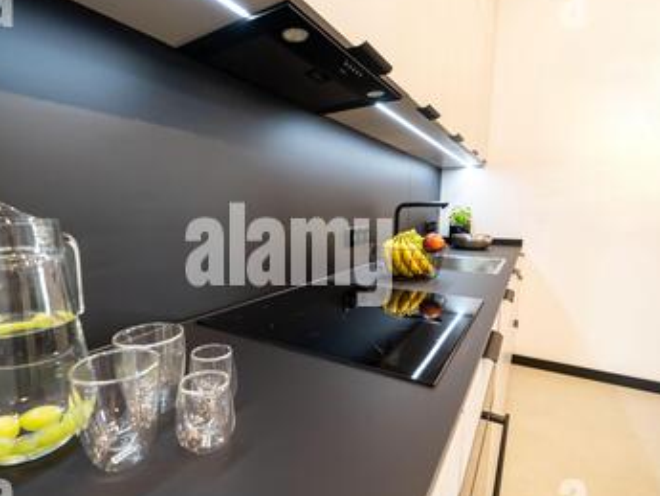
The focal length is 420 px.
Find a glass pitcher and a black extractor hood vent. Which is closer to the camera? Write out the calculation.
Glass pitcher: at (12, 332), depth ≈ 45.0 cm
Black extractor hood vent: at (297, 62), depth ≈ 73.8 cm
Comparison: 45.0 < 73.8
Answer: glass pitcher
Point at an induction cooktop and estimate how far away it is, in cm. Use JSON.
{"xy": [360, 326], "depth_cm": 78.0}
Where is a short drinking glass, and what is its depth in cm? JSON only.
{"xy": [115, 406], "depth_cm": 43.2}
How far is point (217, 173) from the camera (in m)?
0.83
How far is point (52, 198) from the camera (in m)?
0.59
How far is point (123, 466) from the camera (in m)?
0.41
